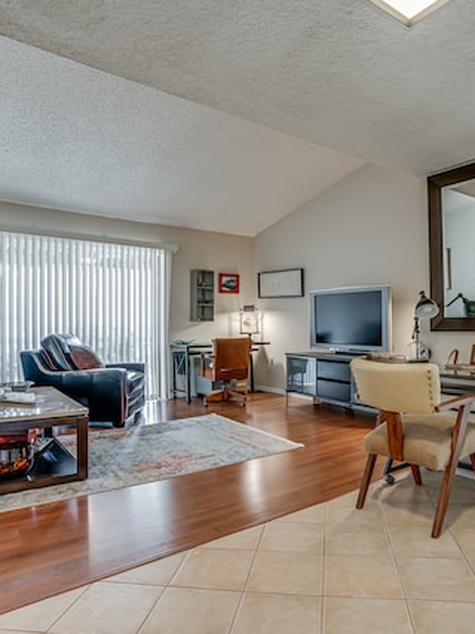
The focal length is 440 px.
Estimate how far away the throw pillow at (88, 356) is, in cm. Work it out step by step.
Opposite edges: (69, 345), (104, 367)
Real size ~ 44.2 cm
Apparent size = sqrt((104 - 69)**2 + (367 - 345)**2) = 41 px
Distance = focal length * real size / apparent size = 440 * 44.2 / 41 = 474.3 cm
